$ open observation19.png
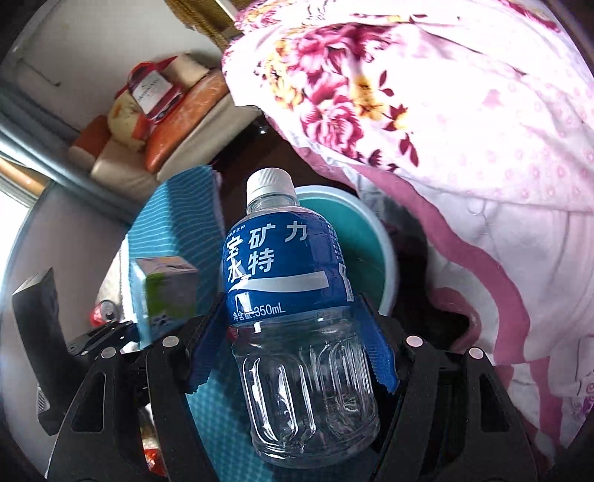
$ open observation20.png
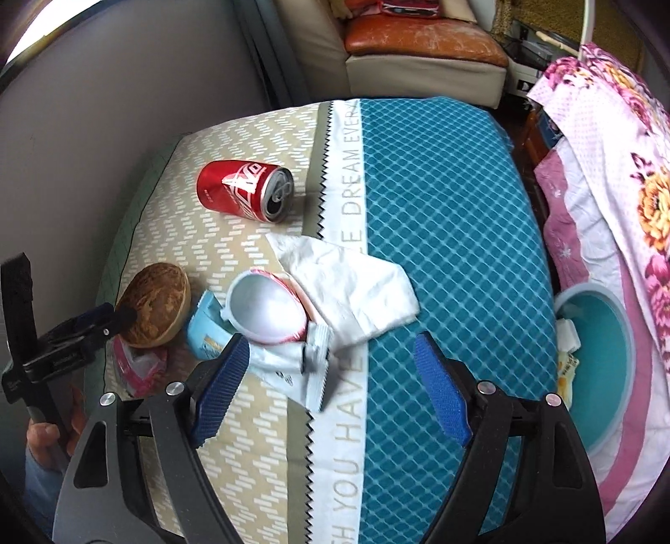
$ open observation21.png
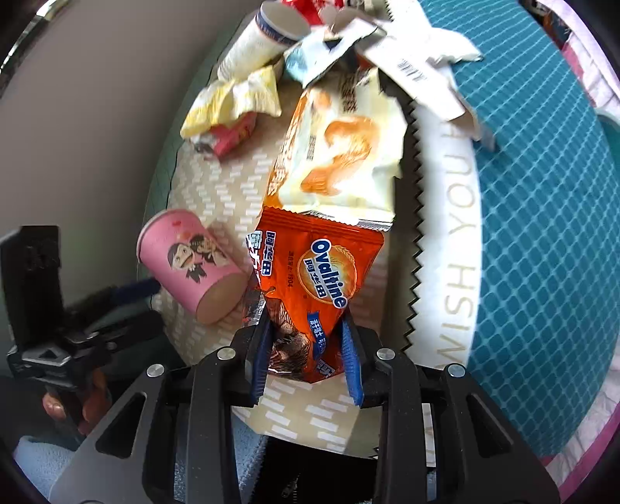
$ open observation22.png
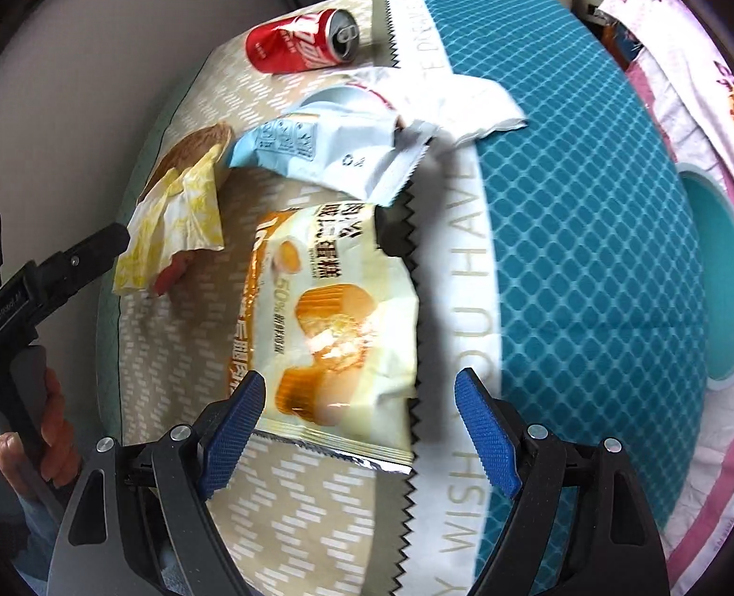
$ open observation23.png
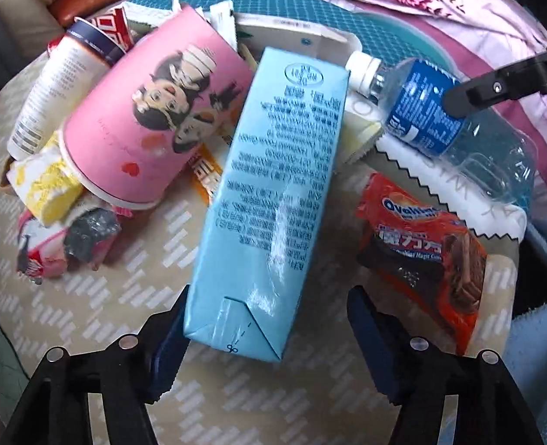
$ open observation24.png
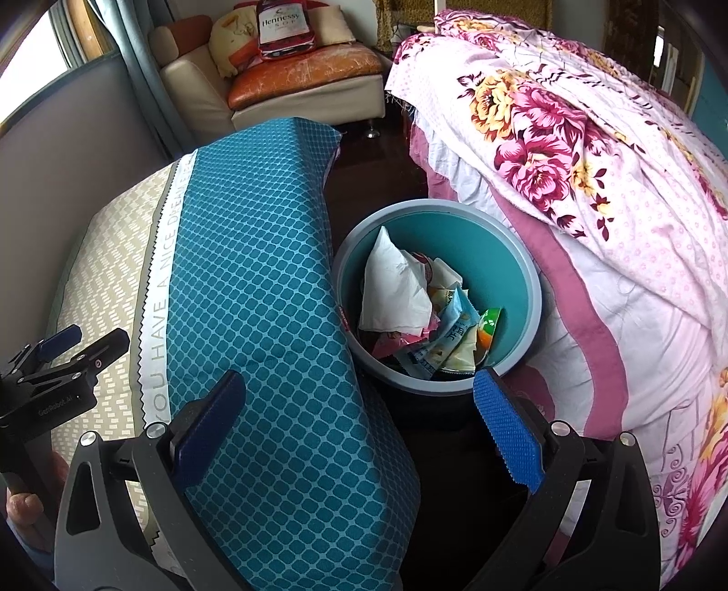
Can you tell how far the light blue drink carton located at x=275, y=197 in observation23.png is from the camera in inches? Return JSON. {"value_in": 3.5}
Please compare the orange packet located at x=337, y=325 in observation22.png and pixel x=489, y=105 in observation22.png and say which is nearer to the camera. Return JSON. {"value": "orange packet located at x=337, y=325 in observation22.png"}
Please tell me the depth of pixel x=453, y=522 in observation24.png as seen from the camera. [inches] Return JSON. {"value_in": 19.6}
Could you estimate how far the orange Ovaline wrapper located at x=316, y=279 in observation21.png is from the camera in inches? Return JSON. {"value_in": 3.8}
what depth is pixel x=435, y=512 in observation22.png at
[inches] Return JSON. {"value_in": 4.8}
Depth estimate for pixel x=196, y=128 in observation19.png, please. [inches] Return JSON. {"value_in": 37.5}
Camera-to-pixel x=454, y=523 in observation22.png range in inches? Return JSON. {"value_in": 4.6}
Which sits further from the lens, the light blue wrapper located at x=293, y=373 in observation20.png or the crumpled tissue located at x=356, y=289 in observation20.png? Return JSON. {"value": "crumpled tissue"}
